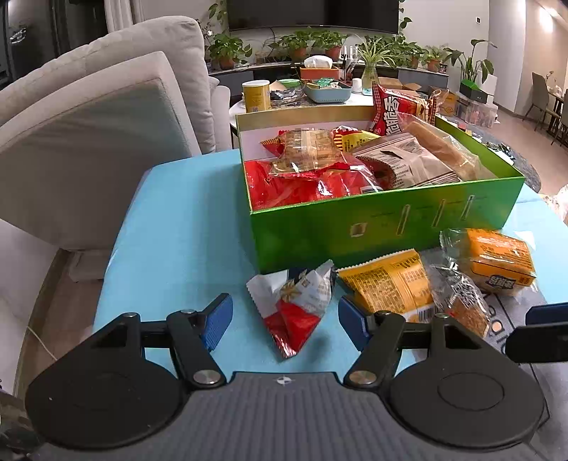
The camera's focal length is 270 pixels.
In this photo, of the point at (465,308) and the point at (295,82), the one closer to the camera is the point at (465,308).
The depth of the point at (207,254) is 8.9 inches.
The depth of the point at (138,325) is 3.2 inches.
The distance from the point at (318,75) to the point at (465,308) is 45.1 inches.
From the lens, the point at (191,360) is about 2.7 inches away.
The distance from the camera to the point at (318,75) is 39.2 inches.
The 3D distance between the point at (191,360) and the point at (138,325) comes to 1.1 inches.
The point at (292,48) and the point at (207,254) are 90.0 inches apart.
